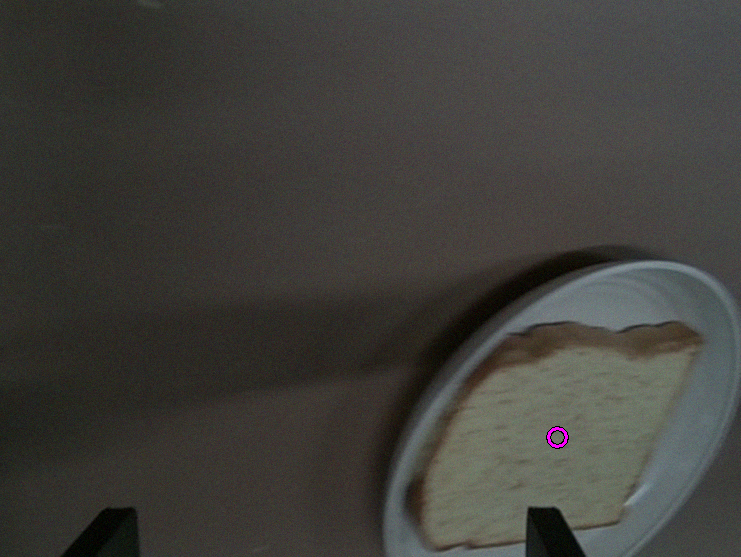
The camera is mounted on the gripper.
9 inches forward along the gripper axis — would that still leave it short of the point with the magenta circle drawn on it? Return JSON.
{"result": false}
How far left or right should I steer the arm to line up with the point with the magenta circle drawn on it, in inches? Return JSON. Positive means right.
{"right_in": 3.6}
